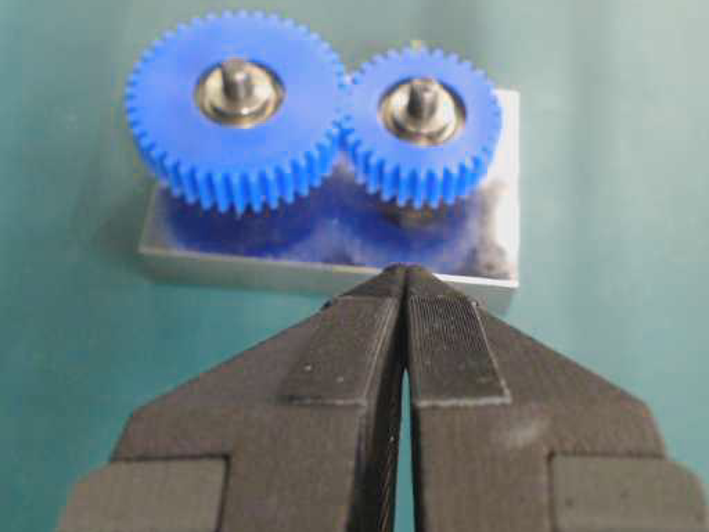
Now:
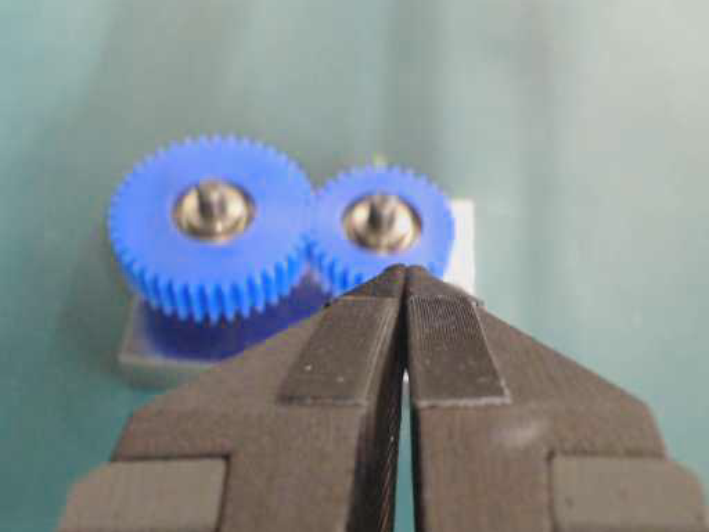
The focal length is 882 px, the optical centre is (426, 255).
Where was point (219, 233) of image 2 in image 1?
[245, 117]
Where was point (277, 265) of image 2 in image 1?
[308, 153]
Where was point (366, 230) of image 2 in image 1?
[405, 118]
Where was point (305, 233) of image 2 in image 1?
[338, 120]
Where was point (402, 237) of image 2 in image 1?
[444, 127]
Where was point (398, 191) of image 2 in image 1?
[440, 78]
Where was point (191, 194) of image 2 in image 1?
[215, 75]
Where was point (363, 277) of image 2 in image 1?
[401, 170]
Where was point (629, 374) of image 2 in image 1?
[678, 282]
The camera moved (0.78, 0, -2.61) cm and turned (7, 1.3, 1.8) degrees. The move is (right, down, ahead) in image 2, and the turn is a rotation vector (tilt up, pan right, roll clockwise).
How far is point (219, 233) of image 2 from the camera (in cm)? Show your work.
Same point in image 1: (245, 117)
Lens distortion: small
Corrected for the turn = (245, 117) rotated by (-7, -1.3, -1.8) degrees = (224, 231)
Disparity in x = 224 - 219 = 5 px, too small to triangulate
Depth by eye ≈ 34.7 cm
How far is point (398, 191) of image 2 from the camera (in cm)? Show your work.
Same point in image 1: (440, 78)
Lens distortion: small
Corrected for the turn = (440, 78) rotated by (-7, -1.3, -1.8) degrees = (416, 188)
Disparity in x = 416 - 398 = 18 px
Pixels from centre = 416 - 426 = -10 px
Depth = (focal length · move right - pixels from centre · move ahead) / disparity = (882 · 0.78 - (-10) · (-2.61)) / 18 = (687.96 - 26.1) / 18 = 661.86 / 18 = 36.8 cm
